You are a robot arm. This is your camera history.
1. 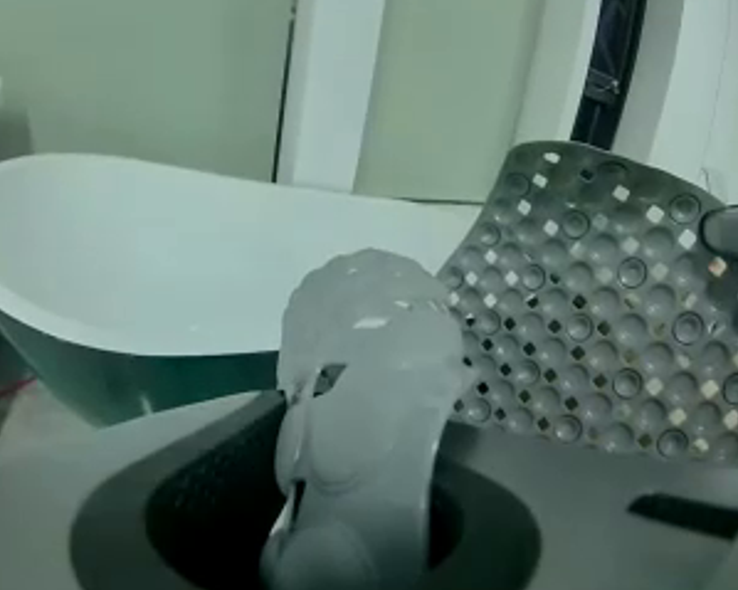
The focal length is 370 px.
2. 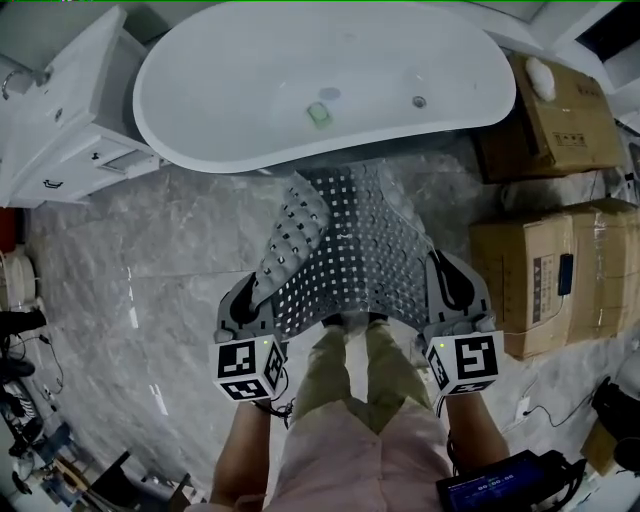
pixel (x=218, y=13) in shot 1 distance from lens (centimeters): 79
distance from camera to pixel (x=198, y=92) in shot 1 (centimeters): 90
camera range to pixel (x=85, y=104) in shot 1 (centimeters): 76
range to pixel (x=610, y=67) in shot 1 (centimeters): 164
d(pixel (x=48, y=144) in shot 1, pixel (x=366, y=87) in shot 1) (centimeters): 97
